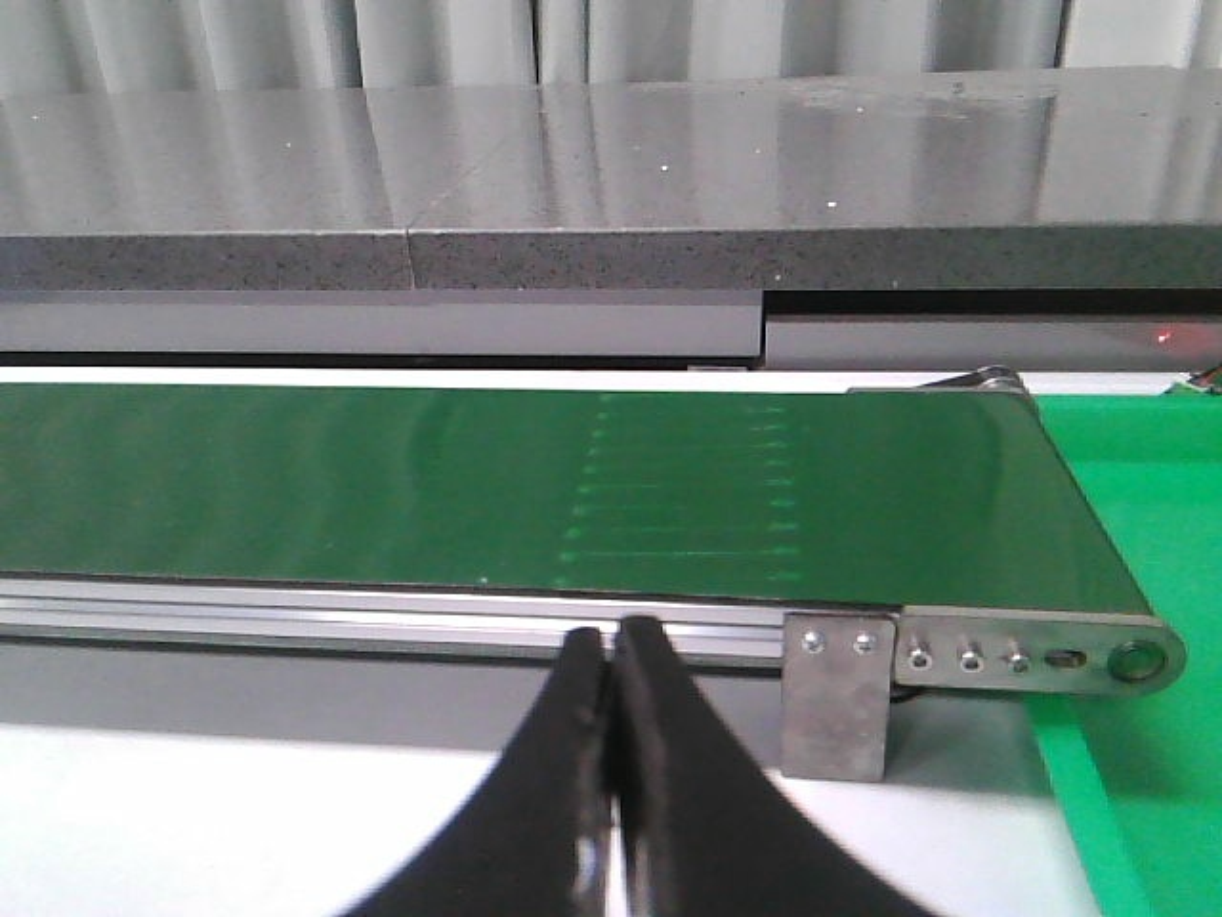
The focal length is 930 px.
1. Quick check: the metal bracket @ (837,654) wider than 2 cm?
Yes.
